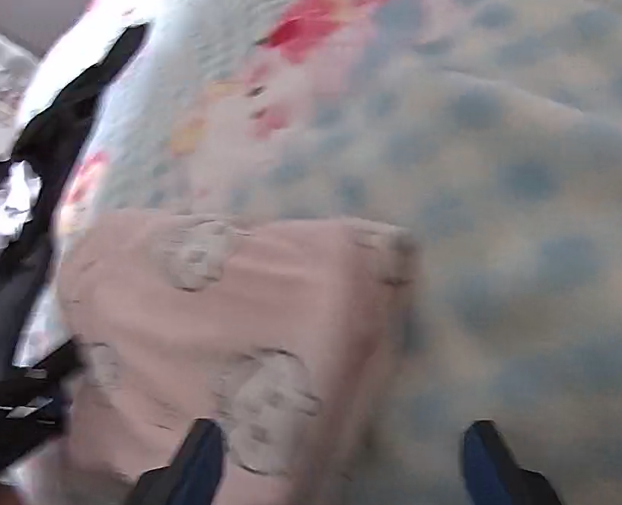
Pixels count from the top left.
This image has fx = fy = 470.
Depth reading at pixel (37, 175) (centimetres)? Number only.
53.6
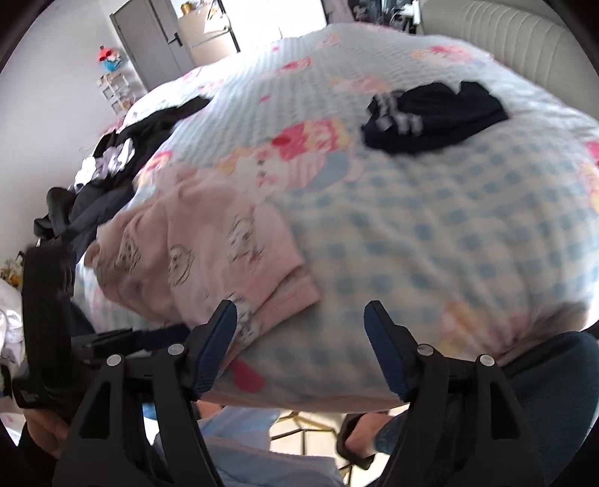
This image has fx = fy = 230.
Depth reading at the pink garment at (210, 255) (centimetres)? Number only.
19.1
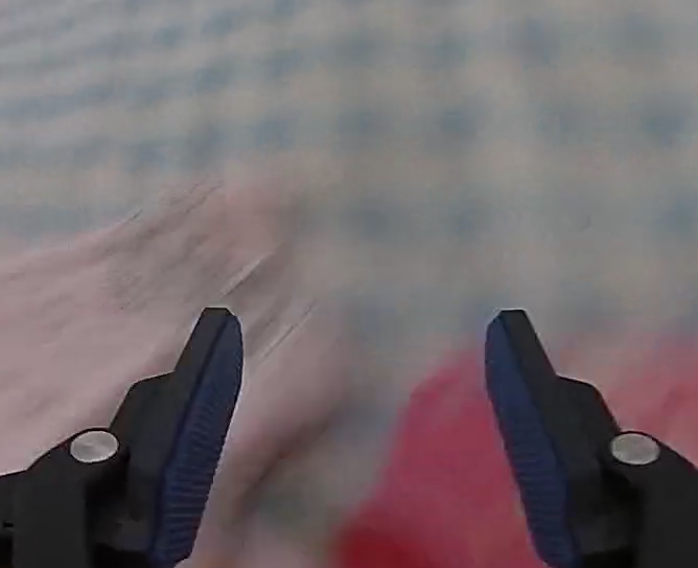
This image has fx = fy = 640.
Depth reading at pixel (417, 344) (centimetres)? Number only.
17.5
